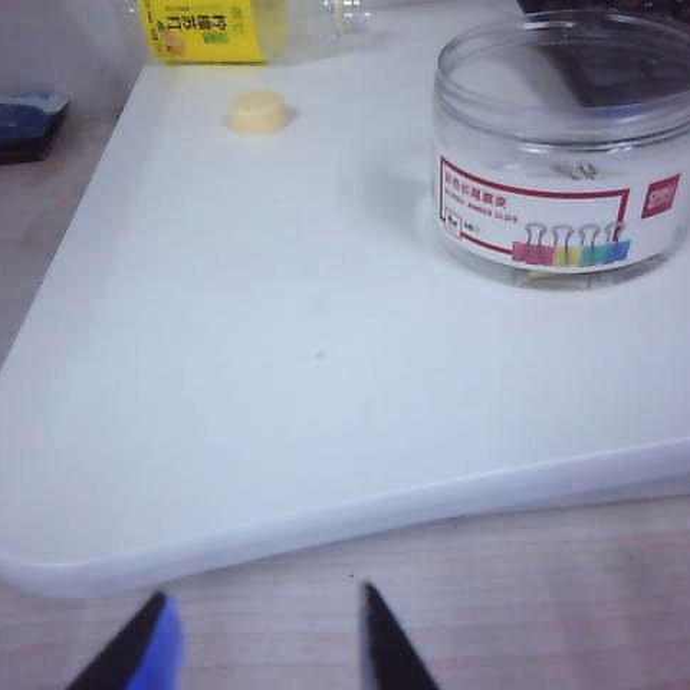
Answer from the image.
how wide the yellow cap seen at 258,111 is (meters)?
0.038 meters
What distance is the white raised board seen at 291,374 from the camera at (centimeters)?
22.8 centimeters
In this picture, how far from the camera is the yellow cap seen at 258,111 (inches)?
14.6 inches
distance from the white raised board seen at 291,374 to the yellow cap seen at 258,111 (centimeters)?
20.5 centimeters
